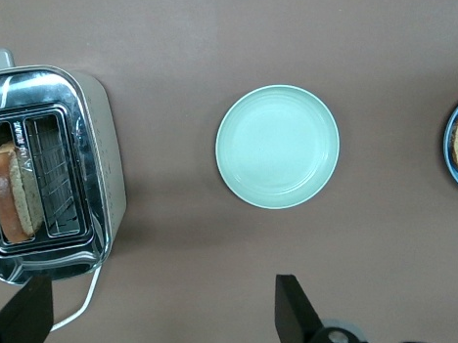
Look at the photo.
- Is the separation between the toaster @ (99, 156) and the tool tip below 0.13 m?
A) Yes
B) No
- B) No
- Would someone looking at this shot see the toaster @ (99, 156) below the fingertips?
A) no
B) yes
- A) no
